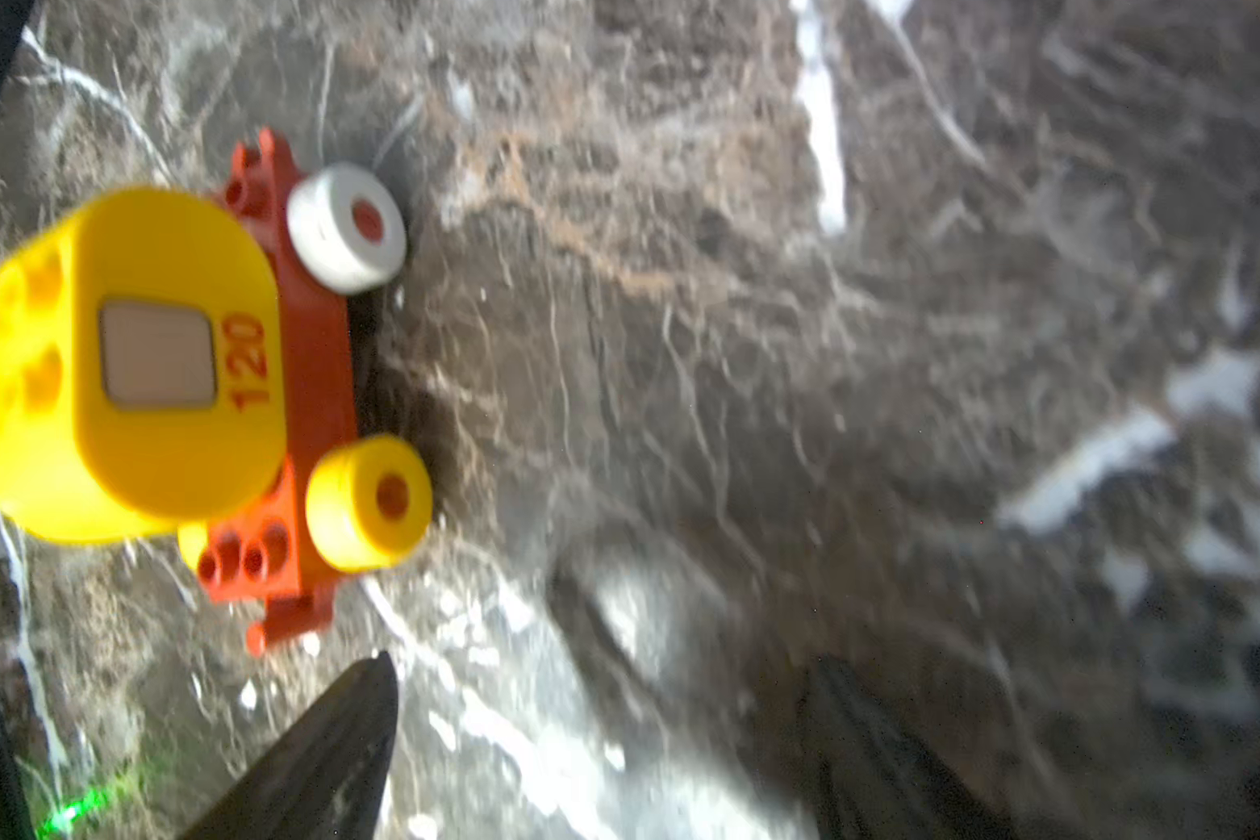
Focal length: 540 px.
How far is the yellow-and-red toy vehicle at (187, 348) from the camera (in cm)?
10.9
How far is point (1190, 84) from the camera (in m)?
0.082
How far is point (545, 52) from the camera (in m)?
0.134
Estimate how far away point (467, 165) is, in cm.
14.1
